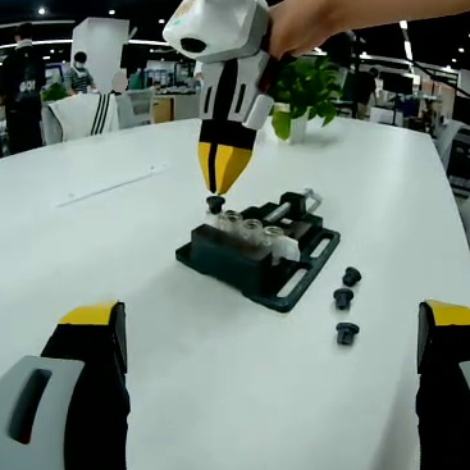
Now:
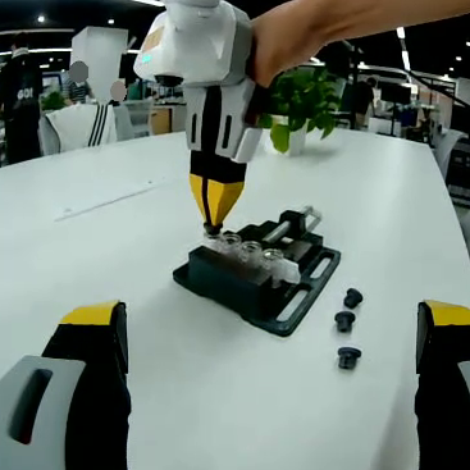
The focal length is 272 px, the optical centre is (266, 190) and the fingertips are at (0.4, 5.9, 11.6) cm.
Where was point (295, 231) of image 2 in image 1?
[295, 212]
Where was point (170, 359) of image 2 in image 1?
[171, 339]
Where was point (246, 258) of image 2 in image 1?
[247, 235]
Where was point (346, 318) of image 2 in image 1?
[344, 295]
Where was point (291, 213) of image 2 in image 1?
[291, 194]
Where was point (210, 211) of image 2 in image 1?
[216, 180]
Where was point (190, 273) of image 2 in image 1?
[192, 251]
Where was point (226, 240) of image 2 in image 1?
[227, 218]
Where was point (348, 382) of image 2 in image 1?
[346, 359]
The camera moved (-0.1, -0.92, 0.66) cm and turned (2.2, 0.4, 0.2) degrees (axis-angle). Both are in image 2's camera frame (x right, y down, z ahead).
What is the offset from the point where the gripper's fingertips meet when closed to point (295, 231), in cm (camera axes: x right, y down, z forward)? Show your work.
In image 1: (295, 212)
Lens distortion: small
Without the rotation = (295, 212) rotated by (-2.2, -0.4, -0.2) degrees = (293, 222)
Parallax in y = 222 - 231 = -9 px, too small to triangulate
Estimated depth ≈ 32.6 cm
Right of the camera = (x - centre x) × depth / focal length = (295 - 266) × 32.6 / 272 = 3.5 cm
Down from the camera = (y - centre y) × depth / focal length = (231 - 190) × 32.6 / 272 = 4.9 cm
From the fingertips = (right, down, depth) - fingertips = (3.5, 4.9, 32.6) - (0.4, 5.9, 11.6) = (3.1, -1.0, 21.0) cm
If I closed now, would that point be between the fingertips? no
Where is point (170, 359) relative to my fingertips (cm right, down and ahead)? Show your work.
In image 1: (171, 339)
Lens distortion: too large to triangulate
Estimated depth ≈ 17.1 cm
Right of the camera ≈ -7.4 cm
Down from the camera ≈ 13.0 cm
From the fingertips = (right, down, depth) - fingertips = (-7.4, 13.0, 17.1) - (0.4, 5.9, 11.6) = (-7.8, 7.1, 5.5) cm
If I closed now, would that point be between the fingertips? no
